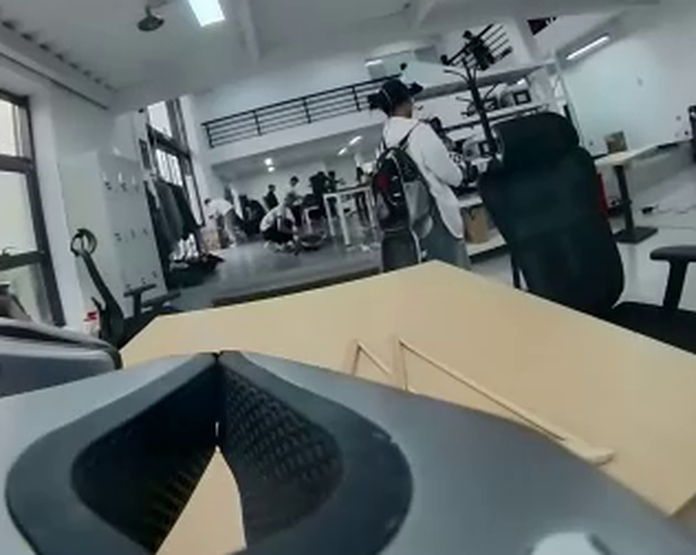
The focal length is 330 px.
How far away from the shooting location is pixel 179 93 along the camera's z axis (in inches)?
117.80

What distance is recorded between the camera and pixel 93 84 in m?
2.385

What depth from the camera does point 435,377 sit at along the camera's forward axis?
55.3cm

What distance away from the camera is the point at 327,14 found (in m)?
2.883

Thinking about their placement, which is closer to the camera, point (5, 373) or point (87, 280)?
point (5, 373)

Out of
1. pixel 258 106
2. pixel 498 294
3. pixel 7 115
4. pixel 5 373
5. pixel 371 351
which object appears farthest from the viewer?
pixel 258 106

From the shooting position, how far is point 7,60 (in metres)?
1.219

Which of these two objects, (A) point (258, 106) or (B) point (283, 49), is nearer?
(B) point (283, 49)

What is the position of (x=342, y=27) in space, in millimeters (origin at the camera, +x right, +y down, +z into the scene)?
(140, -2773, 3204)

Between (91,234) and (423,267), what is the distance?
67.44 inches

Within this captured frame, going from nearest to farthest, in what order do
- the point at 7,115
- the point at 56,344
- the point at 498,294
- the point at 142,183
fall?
1. the point at 56,344
2. the point at 498,294
3. the point at 7,115
4. the point at 142,183

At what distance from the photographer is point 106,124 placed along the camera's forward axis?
9.151ft

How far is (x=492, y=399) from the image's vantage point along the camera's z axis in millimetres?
474

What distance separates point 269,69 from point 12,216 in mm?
3097

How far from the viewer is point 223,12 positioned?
1748mm

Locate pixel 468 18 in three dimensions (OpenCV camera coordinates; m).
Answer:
(1.689, -2.878, 3.384)

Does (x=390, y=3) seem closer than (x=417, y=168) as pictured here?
No

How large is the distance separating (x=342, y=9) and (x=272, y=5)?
2.910 feet

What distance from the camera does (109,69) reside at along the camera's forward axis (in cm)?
232.2

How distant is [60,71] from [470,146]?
13.468 ft

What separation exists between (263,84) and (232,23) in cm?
155.0

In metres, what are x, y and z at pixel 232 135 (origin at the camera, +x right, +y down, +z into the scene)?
(-1.504, -1.933, 4.080)

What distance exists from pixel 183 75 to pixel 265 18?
1180 mm
